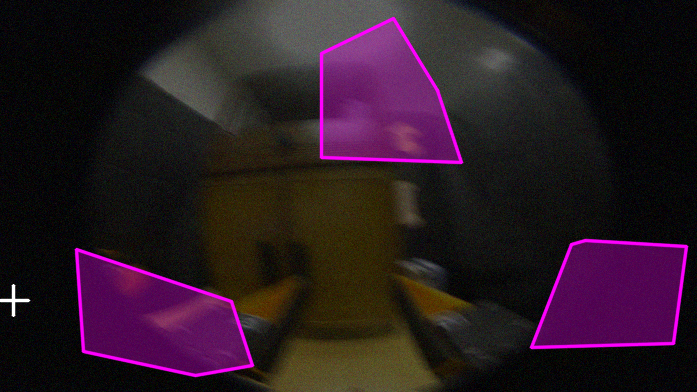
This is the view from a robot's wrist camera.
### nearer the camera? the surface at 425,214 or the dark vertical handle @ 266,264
the dark vertical handle @ 266,264

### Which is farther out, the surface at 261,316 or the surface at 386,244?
the surface at 386,244

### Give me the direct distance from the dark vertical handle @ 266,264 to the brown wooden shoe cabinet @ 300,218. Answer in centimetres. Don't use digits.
fifteen centimetres

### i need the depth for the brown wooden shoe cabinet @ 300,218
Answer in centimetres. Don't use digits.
forty centimetres

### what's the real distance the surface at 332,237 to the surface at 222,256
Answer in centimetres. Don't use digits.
thirty-two centimetres

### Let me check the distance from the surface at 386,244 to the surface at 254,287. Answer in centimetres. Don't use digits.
thirty-eight centimetres

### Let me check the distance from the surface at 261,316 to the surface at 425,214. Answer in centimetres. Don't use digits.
one hundred twenty-one centimetres

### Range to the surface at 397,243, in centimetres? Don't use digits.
thirty-nine centimetres

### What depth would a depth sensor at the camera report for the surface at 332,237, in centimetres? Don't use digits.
thirty-nine centimetres

